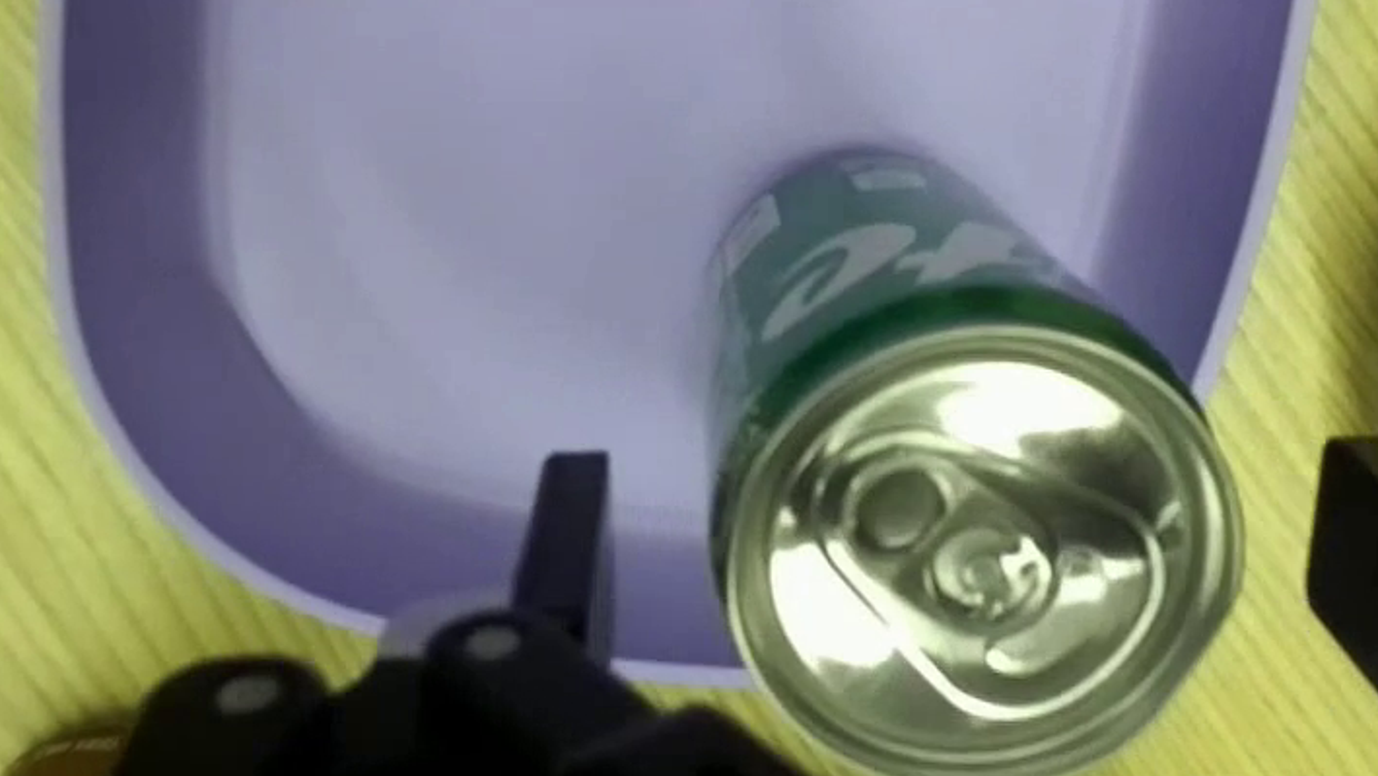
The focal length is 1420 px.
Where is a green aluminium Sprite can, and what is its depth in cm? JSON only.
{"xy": [976, 508], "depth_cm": 14.7}
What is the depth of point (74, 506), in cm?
25.9
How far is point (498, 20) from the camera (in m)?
0.234
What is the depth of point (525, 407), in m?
0.253
